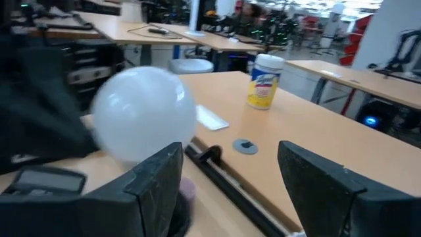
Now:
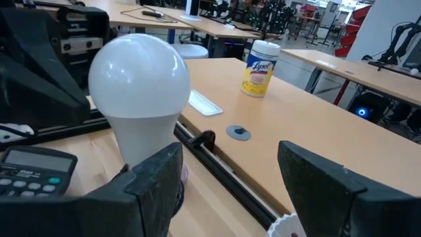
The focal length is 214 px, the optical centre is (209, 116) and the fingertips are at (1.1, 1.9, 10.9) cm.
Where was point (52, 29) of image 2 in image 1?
[64, 65]
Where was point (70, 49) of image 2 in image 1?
[79, 79]
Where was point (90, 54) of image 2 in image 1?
[97, 82]
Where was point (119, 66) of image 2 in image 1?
[124, 101]
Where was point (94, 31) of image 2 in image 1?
[102, 61]
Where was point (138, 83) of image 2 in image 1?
[142, 116]
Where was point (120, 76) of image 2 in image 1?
[124, 109]
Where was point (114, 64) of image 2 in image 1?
[119, 98]
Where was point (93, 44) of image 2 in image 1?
[100, 73]
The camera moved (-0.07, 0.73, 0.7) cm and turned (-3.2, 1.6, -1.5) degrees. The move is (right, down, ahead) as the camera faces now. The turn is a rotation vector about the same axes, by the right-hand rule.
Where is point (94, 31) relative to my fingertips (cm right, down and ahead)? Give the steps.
Same point in image 1: (102, 61)
Lens distortion: small, but the shift is too small to rely on once the turn is undone
Depth ≈ 18.8 cm
Right of the camera ≈ -10.2 cm
Down from the camera ≈ -7.6 cm
Offset = (right, down, depth) − fingertips = (-10.2, -7.6, 18.8) − (1.1, 1.9, 10.9) = (-11.3, -9.5, 7.9) cm
Between the fingers? no
